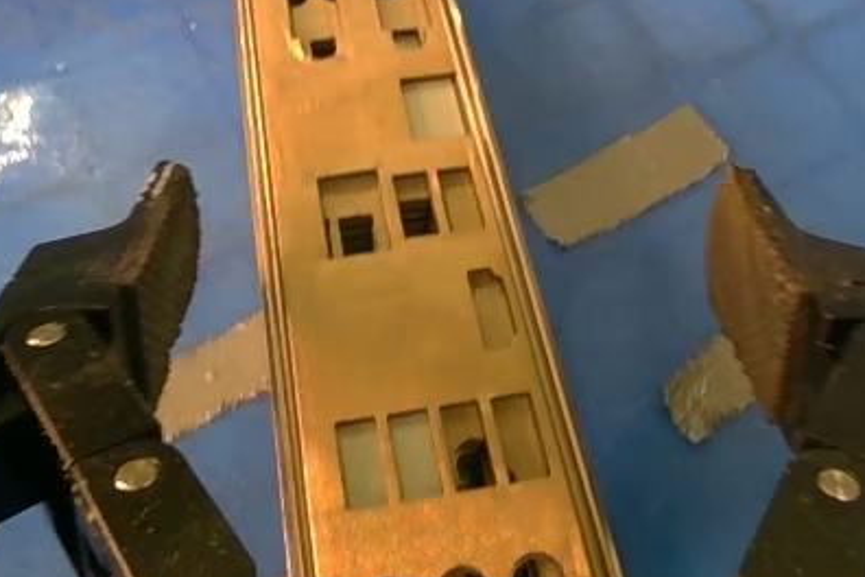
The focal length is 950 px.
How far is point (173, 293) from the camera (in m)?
0.139
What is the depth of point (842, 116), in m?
0.211
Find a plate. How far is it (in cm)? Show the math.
Location: (411, 302)
Opposite edges: (263, 291), (528, 261)
Apparent size = √((528 − 263)² + (291 − 261)²) = 267 px
Actual size ≈ 4.6 cm
Distance = focal length × actual size / apparent size = 950 × 4.6 / 267 = 16.4 cm
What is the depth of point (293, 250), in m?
0.165
